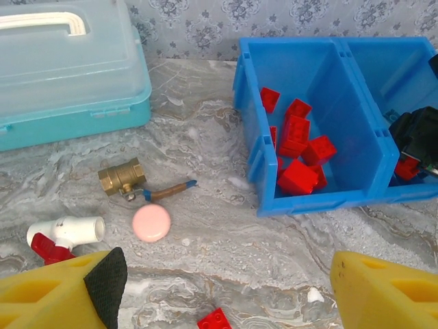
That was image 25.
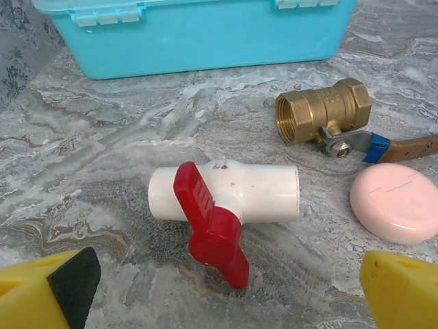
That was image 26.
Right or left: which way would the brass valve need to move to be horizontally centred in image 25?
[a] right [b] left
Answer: [a]
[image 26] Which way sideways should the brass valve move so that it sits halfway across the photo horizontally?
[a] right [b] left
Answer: [b]
